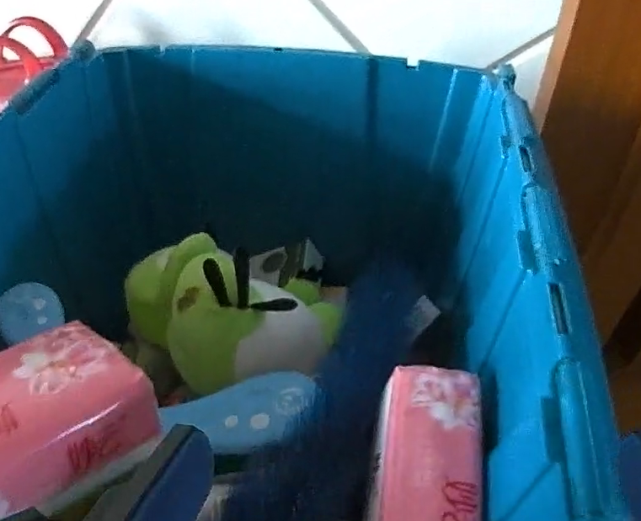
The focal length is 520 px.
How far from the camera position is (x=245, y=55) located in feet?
1.408

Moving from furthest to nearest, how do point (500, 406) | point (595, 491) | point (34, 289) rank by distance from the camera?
point (34, 289) → point (500, 406) → point (595, 491)

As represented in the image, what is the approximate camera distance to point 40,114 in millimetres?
373

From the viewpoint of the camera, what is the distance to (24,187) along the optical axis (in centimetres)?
36.6

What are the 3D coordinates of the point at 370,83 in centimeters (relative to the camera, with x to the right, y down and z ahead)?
(3.9, -15.2, 42.6)

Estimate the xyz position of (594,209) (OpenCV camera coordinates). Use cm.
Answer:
(34.3, -6.9, 58.8)

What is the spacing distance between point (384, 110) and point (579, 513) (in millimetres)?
371

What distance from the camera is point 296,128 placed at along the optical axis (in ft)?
1.521

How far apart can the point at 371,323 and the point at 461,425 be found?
102 mm

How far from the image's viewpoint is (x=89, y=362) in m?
0.232

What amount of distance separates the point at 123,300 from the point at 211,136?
19.1cm

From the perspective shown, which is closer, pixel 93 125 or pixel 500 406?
pixel 500 406

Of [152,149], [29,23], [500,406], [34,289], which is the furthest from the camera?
[29,23]

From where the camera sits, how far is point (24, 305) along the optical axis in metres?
0.342

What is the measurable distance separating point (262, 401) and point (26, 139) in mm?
285

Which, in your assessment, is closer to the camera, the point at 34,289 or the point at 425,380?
the point at 425,380

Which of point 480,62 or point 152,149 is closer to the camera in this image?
point 152,149

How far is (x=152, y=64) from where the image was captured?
44.7cm

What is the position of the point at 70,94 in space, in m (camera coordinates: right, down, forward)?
(-0.228, -0.146, 0.409)

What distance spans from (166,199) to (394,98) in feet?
0.849

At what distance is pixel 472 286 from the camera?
339 mm

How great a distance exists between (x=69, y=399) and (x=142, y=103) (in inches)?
13.57

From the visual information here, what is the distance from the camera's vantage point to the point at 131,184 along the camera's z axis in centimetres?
51.6
